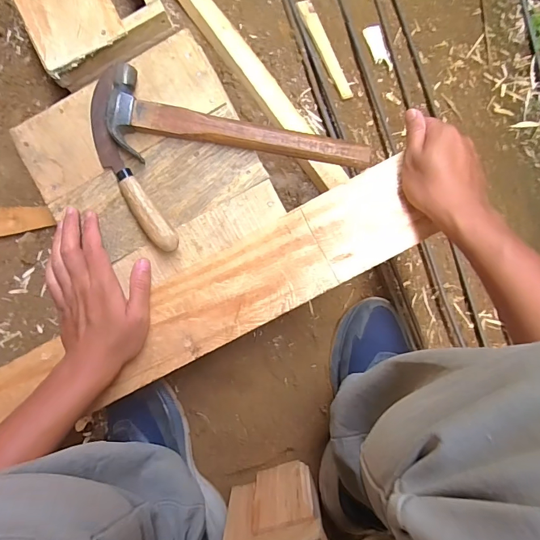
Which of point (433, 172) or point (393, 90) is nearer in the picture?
point (433, 172)

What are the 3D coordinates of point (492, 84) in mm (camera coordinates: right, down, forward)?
(356, -297, 609)

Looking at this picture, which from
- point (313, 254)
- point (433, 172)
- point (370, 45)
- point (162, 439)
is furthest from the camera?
point (370, 45)

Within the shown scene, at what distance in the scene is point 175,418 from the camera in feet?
1.716

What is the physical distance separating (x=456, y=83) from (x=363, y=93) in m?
0.160

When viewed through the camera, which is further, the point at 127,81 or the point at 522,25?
the point at 522,25

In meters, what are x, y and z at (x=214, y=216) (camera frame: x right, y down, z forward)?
(-0.063, -0.060, 0.425)

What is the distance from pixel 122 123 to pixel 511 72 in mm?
607

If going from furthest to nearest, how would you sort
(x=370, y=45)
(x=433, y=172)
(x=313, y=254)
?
(x=370, y=45) → (x=313, y=254) → (x=433, y=172)

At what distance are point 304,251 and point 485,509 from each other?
1.074 ft

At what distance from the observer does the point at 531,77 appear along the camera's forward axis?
2.017 feet

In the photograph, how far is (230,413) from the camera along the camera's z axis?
52.4 cm

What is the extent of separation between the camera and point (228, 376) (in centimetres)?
52.3

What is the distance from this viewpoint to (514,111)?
60.7 cm

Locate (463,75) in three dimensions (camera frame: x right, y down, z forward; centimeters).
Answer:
(30.8, -31.0, 60.5)

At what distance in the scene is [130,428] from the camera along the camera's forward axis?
49.9cm

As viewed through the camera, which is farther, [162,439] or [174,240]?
[162,439]

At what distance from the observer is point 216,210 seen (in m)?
0.425

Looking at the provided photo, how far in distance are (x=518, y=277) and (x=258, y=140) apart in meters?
0.273

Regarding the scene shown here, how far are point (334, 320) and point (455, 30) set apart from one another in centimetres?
50.0

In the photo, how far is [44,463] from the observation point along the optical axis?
0.301 meters

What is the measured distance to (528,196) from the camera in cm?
59.8

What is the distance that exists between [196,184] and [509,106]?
0.526 m
